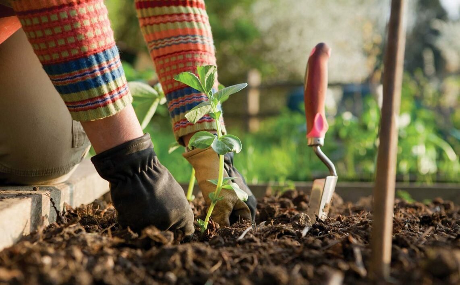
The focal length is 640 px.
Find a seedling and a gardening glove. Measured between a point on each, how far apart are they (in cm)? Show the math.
Seedling: pixel (209, 137), depth: about 94.7 cm
Gardening glove: pixel (144, 188), depth: about 91.4 cm
Gap across the image: about 11.8 cm
Depth gap = 94.7 - 91.4 = 3.3 cm
Straight-line distance = sqrt(gap across the image^2 + depth gap^2) = sqrt(11.8^2 + 3.3^2) = 12.3 cm
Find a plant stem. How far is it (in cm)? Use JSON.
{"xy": [220, 171], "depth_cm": 97.9}
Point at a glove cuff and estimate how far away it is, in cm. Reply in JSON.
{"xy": [125, 158], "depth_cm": 90.6}
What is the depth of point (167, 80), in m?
1.116
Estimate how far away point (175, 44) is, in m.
1.107
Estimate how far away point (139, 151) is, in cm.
91.6
